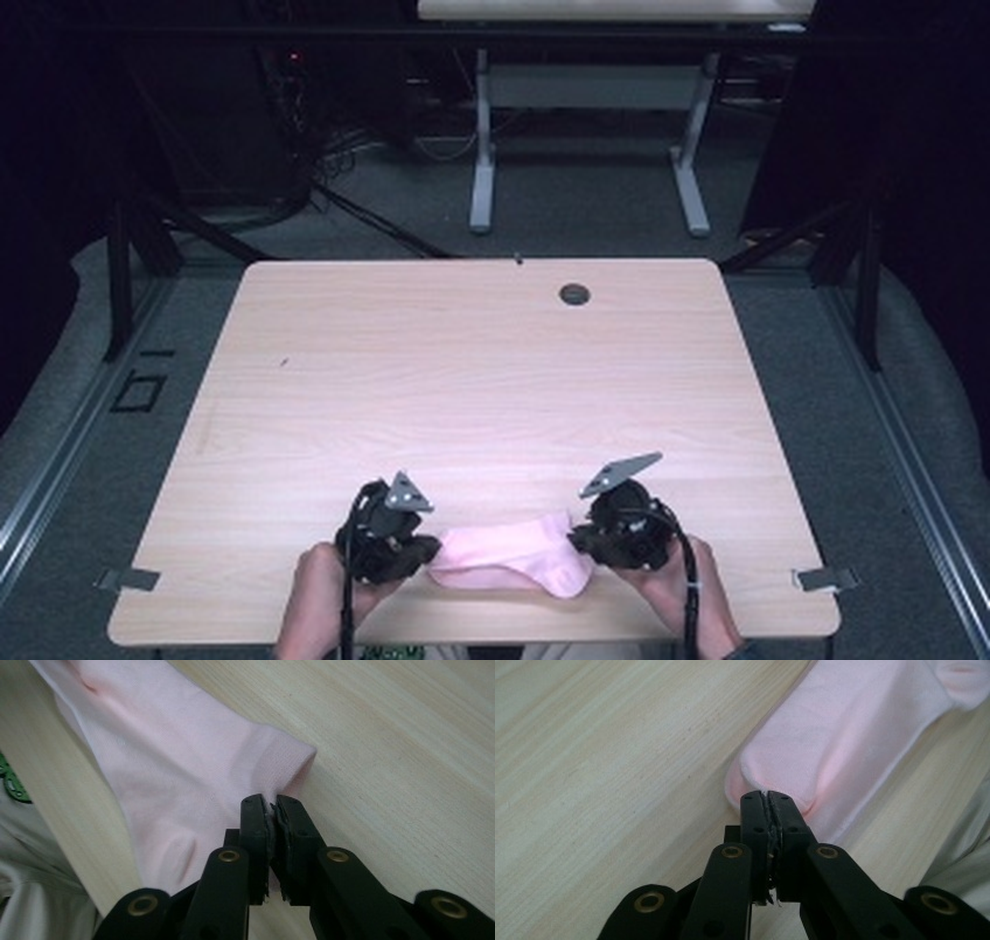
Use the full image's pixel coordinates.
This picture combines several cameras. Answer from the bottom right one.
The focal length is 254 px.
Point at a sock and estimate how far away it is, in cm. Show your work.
Location: (845, 730)
Edge pixels: (807, 676), (894, 767)
Apparent size = √((894 − 807)² + (767 − 676)²) = 126 px
Real size ≈ 7.7 cm
Depth = focal length × real size ÷ apparent size = 254 × 7.7 ÷ 126 = 15.5 cm
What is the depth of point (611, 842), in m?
0.128
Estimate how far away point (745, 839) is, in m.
0.079
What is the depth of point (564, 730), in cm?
13.9
